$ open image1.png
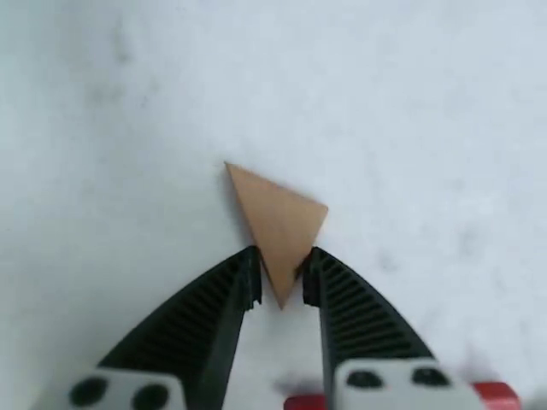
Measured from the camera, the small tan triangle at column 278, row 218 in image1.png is 123 millimetres away.
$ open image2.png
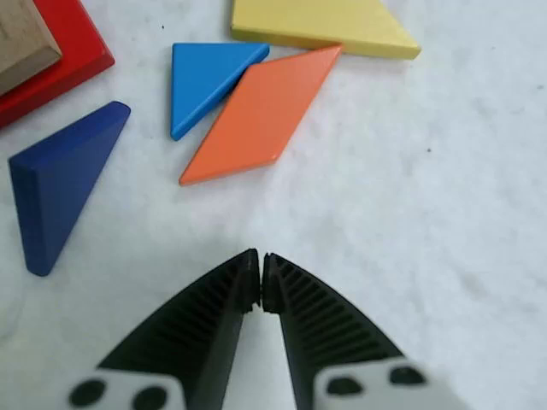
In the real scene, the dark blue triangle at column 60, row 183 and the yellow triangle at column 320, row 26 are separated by 101 millimetres, point to point.
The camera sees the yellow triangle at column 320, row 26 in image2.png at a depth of 138 millimetres.
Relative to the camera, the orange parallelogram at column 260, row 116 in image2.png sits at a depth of 132 millimetres.
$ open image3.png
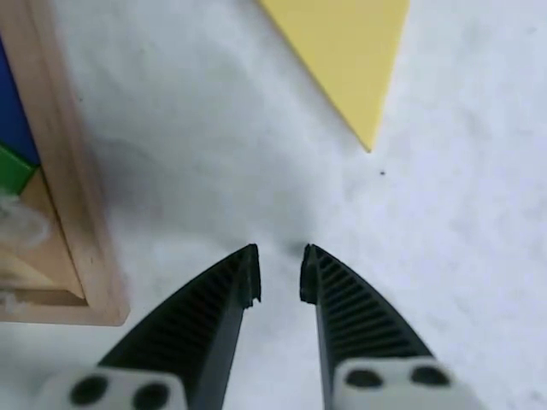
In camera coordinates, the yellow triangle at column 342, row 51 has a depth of 90 millimetres.
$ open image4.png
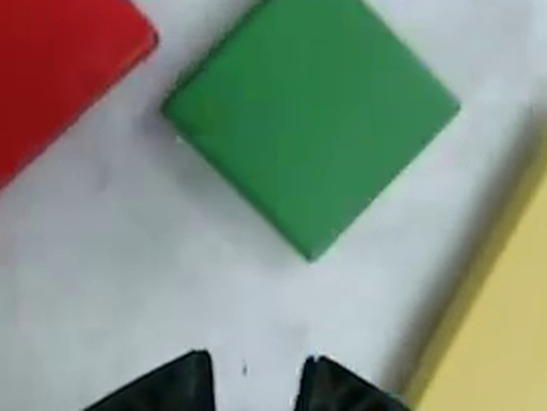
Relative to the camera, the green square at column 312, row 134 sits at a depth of 154 millimetres.
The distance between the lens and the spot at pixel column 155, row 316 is 156 millimetres.
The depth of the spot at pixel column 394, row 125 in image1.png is 119 millimetres.
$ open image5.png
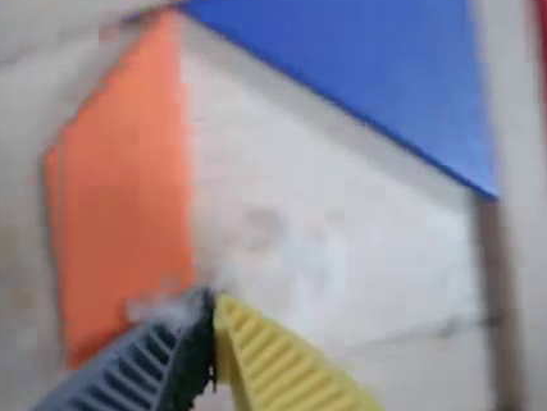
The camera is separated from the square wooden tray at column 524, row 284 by 124 millimetres.
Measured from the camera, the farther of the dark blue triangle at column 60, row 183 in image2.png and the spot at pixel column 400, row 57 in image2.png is the spot at pixel column 400, row 57 in image2.png.
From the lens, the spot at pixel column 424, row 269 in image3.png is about 129 millimetres away.
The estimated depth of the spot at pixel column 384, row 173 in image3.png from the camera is 113 millimetres.
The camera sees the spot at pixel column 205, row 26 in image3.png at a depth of 97 millimetres.
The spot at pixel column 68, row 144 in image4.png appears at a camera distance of 153 millimetres.
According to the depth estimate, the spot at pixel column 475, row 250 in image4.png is 161 millimetres from the camera.
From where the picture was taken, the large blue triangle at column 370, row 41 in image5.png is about 108 millimetres away.
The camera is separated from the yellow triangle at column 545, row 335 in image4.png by 160 millimetres.
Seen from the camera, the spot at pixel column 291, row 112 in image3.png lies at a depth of 106 millimetres.
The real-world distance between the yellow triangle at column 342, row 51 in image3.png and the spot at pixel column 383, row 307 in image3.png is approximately 63 millimetres.
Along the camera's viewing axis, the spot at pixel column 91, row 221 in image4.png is 154 millimetres out.
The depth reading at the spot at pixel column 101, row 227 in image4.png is 154 millimetres.
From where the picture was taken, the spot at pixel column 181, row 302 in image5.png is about 120 millimetres away.
